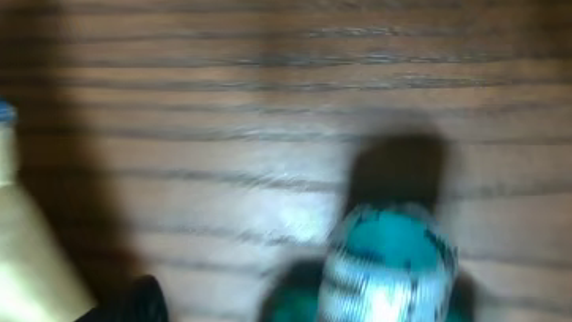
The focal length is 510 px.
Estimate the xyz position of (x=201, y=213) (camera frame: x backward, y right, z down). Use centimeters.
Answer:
(-14.9, -2.3, 1.4)

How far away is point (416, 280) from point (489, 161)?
4.0cm

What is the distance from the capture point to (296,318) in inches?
5.64

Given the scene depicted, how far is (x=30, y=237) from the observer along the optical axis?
5.06 inches

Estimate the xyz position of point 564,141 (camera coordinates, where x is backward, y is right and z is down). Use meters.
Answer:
(-0.122, 0.071, -0.005)

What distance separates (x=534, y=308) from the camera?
0.143m

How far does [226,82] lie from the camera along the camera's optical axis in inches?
5.20

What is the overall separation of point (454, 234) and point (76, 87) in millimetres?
108

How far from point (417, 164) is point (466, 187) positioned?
0.015 metres

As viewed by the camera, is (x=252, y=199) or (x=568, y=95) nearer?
(x=568, y=95)

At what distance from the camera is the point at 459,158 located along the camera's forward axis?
5.08 inches

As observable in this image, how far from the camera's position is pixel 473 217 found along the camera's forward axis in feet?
0.443

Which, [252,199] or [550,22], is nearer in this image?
[550,22]

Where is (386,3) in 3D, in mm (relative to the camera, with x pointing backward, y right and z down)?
(-117, 24, -37)

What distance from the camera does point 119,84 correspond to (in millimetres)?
137

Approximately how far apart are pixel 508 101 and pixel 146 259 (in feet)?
0.363

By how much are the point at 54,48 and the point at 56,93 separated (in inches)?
0.48

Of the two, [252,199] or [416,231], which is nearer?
[416,231]

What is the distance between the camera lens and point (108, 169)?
0.486 ft

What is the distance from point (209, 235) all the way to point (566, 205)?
0.099 m

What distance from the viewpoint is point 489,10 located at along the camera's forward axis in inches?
4.47
